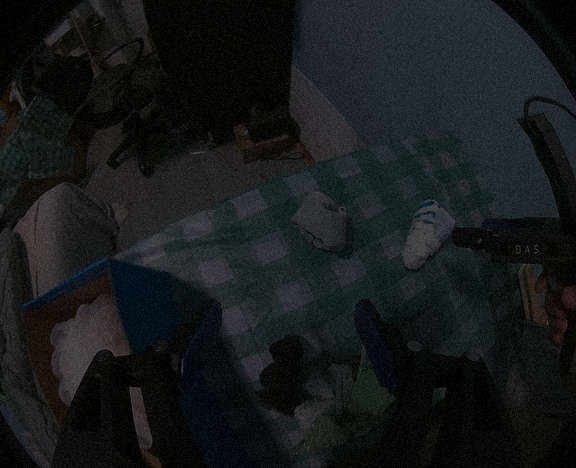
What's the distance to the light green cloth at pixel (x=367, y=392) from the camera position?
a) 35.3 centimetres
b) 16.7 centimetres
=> b
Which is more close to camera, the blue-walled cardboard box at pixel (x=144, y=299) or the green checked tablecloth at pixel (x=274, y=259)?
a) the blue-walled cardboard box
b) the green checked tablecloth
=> a
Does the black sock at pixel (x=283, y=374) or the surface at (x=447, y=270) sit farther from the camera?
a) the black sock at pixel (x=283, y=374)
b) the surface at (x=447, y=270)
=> b
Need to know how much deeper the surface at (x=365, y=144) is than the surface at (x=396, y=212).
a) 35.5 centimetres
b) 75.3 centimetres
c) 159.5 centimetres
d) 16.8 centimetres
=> a
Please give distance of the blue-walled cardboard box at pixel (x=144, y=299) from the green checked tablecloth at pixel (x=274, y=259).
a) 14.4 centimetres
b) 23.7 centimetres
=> a
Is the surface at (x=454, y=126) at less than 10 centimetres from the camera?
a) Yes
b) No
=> b
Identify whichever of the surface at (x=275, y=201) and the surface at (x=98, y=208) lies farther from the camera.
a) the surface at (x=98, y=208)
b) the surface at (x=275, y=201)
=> a
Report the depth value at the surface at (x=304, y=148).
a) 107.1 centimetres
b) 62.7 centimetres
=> a
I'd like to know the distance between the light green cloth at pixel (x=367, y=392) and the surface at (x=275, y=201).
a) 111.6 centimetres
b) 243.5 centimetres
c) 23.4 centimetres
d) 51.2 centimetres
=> c
